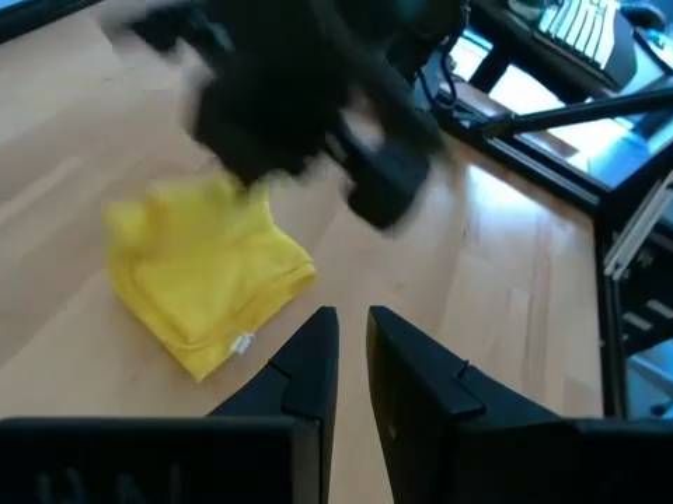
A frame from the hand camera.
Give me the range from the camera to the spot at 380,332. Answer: 9.3 centimeters.
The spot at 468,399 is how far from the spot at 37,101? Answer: 49.4 centimeters.
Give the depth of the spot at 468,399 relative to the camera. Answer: 6.6 centimeters.
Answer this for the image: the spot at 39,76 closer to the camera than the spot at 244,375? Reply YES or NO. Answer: NO.
